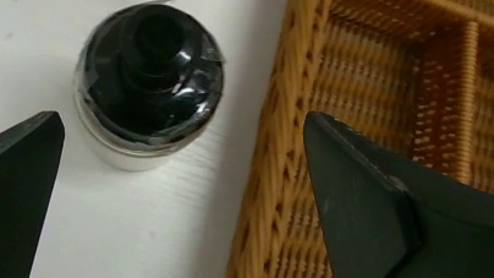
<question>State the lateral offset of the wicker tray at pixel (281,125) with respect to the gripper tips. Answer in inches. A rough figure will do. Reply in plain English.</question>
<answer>Estimate: 2 inches to the right.</answer>
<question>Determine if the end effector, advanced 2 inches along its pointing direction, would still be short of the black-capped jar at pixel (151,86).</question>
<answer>No</answer>
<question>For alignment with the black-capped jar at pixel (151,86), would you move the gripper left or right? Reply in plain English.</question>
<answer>The black-capped jar at pixel (151,86)? left.</answer>
